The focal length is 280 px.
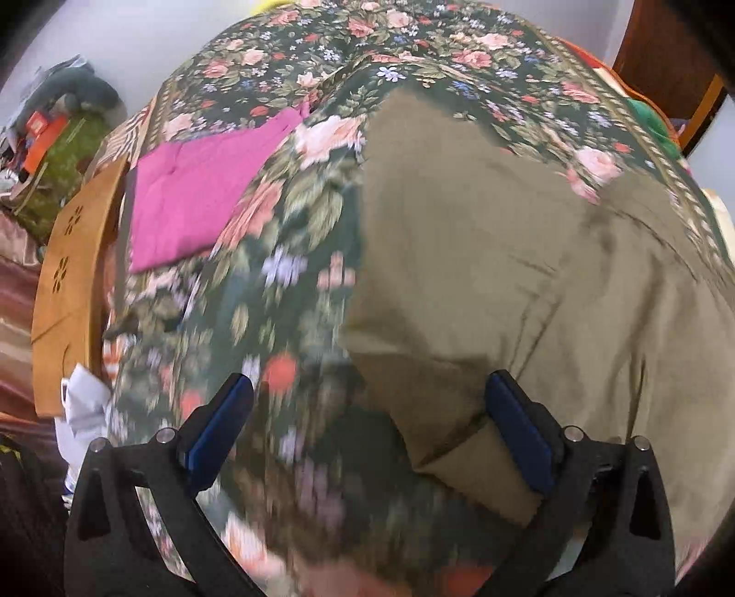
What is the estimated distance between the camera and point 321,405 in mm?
114

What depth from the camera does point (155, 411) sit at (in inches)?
7.00

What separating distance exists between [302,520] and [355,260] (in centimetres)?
12.9

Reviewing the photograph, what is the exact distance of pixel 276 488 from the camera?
0.102m

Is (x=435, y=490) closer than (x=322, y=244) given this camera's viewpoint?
Yes

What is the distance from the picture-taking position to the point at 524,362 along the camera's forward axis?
10.6 cm

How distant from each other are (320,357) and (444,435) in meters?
0.063

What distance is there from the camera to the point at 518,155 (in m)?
0.173

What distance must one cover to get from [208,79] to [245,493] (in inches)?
21.48

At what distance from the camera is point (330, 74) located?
333mm

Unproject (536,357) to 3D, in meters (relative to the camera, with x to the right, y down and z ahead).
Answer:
(0.073, 0.027, 0.105)

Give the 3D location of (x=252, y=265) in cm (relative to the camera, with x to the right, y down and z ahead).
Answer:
(-6.8, -1.8, 15.5)

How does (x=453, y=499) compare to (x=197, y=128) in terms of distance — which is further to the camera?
(x=197, y=128)

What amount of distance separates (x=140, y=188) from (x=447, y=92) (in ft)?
1.168

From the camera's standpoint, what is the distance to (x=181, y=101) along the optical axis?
0.300 meters

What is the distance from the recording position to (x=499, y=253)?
125mm

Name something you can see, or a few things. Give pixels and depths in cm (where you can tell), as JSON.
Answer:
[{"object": "bedspread", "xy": [257, 285], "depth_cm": 15.0}, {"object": "wooden board", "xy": [69, 285]}, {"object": "folded pink cloth", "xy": [198, 198], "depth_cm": 24.8}, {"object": "pants", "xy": [506, 253], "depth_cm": 12.5}]

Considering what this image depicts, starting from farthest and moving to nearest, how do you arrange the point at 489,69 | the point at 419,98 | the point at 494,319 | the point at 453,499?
the point at 489,69
the point at 419,98
the point at 494,319
the point at 453,499
